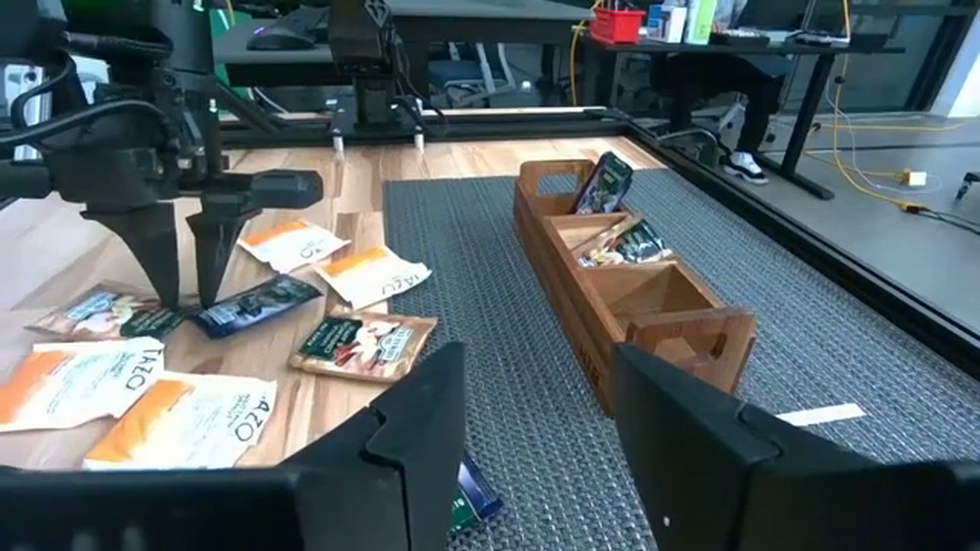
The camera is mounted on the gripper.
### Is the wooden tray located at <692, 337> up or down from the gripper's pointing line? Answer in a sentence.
In the gripper's own frame, pointing straight at the wooden tray located at <692, 337> requires the gripper to move down.

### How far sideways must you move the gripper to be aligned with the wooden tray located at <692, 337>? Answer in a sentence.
Centering the tool tip on the wooden tray located at <692, 337> calls for a sideways translation of 9.2cm right.

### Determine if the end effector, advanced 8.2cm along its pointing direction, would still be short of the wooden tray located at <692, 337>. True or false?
True.

